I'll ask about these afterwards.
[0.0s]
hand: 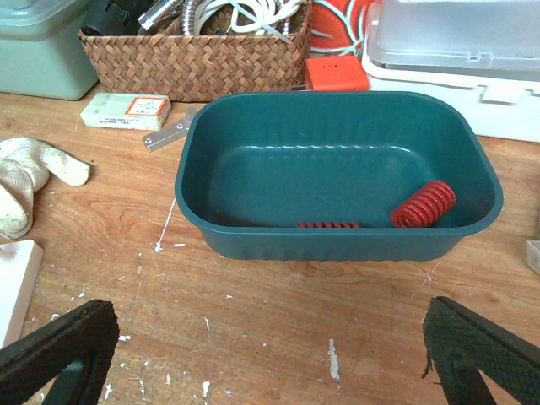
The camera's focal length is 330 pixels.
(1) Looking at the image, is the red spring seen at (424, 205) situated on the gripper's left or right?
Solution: right
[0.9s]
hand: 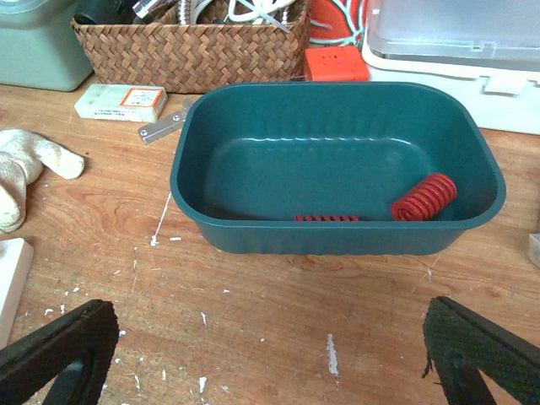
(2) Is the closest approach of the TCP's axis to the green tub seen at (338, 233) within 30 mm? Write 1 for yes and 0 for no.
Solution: 0
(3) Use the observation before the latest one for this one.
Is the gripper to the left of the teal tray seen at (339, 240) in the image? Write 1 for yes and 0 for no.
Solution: 1
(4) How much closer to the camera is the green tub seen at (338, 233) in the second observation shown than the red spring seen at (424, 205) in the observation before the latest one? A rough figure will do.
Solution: 52 mm
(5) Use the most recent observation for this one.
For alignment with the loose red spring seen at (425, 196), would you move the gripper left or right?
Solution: right
